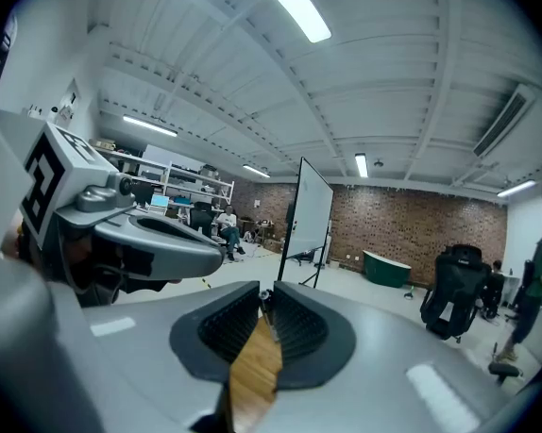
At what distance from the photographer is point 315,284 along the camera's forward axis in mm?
2195

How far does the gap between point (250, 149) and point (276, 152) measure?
79.4cm

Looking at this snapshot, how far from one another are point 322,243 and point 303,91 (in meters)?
2.156

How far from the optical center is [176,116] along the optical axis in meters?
2.326

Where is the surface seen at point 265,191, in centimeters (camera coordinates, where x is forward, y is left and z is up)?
(539.7, 20.0, 98.3)

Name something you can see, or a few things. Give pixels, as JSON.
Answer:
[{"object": "pen", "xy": [263, 298]}]

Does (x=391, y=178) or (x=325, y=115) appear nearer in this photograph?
(x=325, y=115)

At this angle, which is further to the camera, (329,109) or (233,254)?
(233,254)

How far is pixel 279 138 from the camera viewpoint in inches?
115.98

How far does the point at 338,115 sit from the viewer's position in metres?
1.858

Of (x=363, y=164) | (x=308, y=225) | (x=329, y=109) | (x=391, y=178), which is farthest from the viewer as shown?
(x=391, y=178)

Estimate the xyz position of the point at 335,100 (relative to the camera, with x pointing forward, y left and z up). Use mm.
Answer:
(1565, -927, 1641)

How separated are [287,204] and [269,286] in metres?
3.044

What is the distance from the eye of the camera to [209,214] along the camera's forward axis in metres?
2.744

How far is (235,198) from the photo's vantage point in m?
6.304

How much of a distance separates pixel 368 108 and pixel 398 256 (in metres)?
3.494

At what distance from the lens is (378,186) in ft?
11.189

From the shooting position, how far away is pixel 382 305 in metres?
1.835
